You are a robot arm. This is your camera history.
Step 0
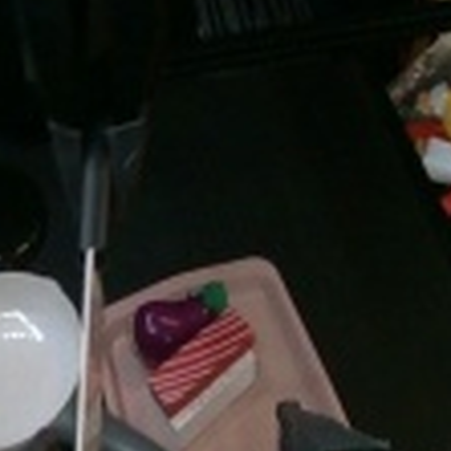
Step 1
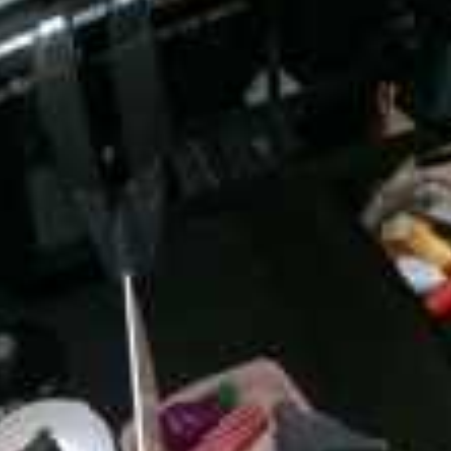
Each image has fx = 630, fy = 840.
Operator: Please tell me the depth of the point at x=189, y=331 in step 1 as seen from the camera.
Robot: 60.8 cm
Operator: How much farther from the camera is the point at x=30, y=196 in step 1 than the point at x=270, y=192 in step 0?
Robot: 9.1 cm
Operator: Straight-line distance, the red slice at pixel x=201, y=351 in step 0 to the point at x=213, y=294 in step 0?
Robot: 4.9 cm
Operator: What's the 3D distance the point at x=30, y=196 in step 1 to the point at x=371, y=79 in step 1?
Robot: 50.5 cm
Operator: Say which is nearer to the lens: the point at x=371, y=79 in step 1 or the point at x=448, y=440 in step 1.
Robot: the point at x=448, y=440 in step 1
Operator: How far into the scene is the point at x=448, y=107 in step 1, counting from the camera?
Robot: 81.3 cm
